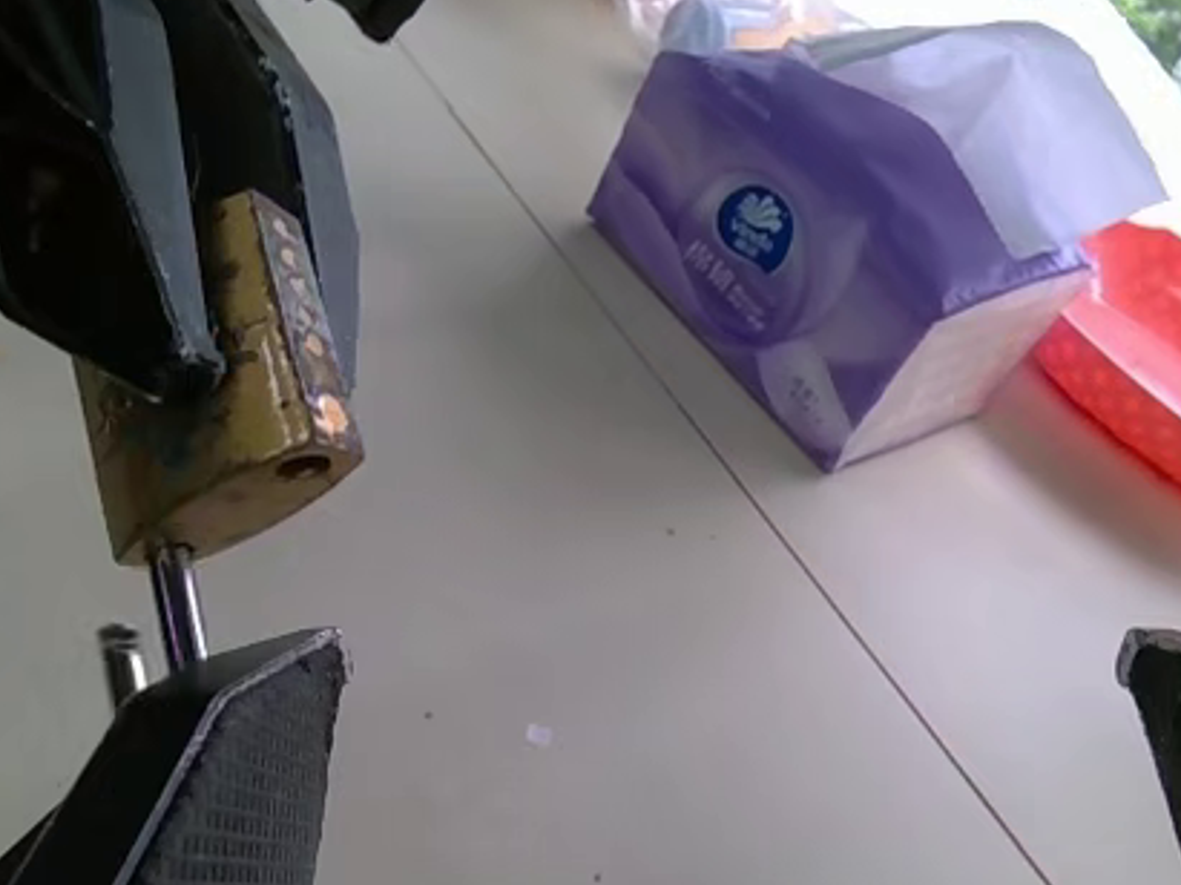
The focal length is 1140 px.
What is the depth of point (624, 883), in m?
0.24
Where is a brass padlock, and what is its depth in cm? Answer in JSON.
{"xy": [208, 472], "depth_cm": 10.4}
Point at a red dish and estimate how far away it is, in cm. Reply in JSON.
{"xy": [1179, 354], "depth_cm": 50.9}
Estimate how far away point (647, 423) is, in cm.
35.1
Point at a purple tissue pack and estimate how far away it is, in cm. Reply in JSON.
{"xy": [808, 225], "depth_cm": 34.0}
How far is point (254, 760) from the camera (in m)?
0.08
